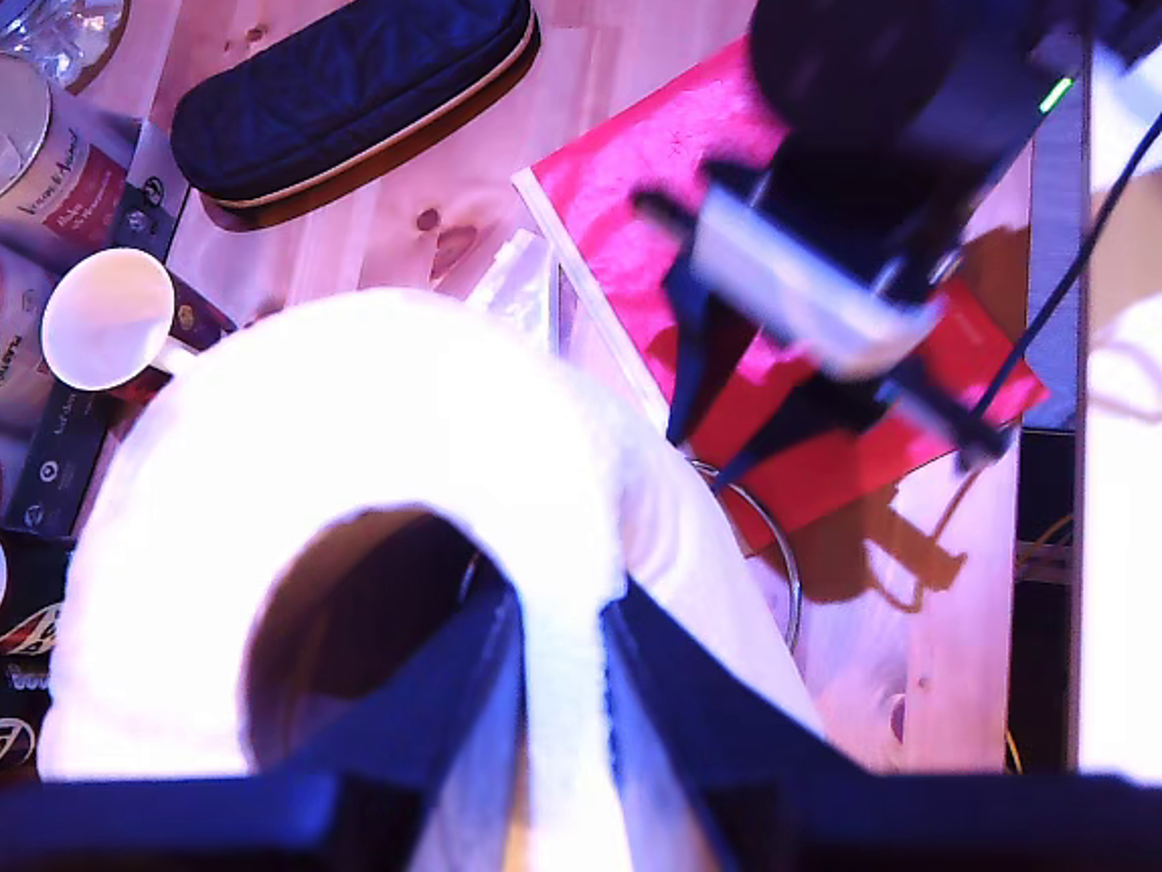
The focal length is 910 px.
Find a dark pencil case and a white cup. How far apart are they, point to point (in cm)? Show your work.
Dark pencil case: at (351, 85), depth ≈ 54.0 cm
White cup: at (112, 316), depth ≈ 50.7 cm
Difference across the image ≈ 18.7 cm
Depth difference = 54.0 − 50.7 = 3.3 cm
Straight-line distance = √(difference across the image² + depth difference²) = √(18.7² + 3.3²) = 19.0 cm
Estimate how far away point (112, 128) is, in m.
0.547
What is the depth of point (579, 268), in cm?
51.9
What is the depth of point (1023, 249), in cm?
45.7
